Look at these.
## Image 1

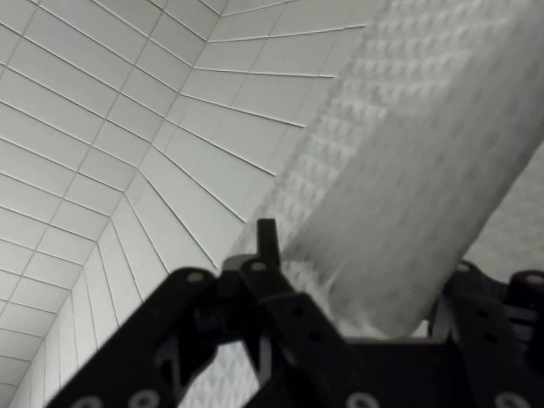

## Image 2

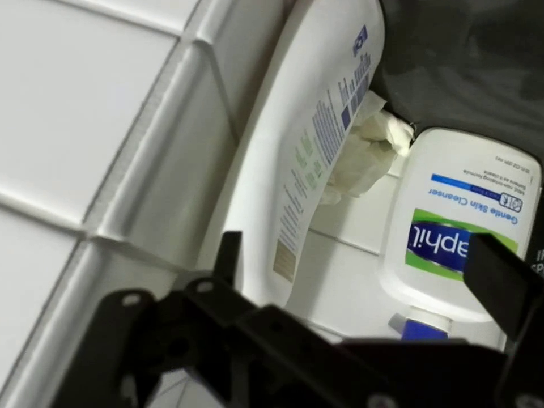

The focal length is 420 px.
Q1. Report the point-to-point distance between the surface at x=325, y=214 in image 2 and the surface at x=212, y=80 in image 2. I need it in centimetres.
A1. 21.2 centimetres.

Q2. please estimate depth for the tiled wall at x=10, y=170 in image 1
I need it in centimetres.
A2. 89.0 centimetres.

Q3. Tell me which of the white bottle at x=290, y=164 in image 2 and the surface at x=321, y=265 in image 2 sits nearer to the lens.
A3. The white bottle at x=290, y=164 in image 2.

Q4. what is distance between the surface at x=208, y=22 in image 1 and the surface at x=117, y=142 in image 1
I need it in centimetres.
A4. 37.0 centimetres.

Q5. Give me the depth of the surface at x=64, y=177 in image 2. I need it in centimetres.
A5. 12.5 centimetres.

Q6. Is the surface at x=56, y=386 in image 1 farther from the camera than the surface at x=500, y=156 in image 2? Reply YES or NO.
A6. YES.

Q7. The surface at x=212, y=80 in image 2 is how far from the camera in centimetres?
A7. 15.6 centimetres.

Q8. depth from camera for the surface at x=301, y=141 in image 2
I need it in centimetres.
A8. 20.9 centimetres.

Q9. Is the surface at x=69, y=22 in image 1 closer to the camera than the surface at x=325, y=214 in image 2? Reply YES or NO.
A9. NO.

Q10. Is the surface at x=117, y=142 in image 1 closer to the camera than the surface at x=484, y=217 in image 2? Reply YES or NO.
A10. NO.

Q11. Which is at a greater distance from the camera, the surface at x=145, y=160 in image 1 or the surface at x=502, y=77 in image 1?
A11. The surface at x=145, y=160 in image 1.

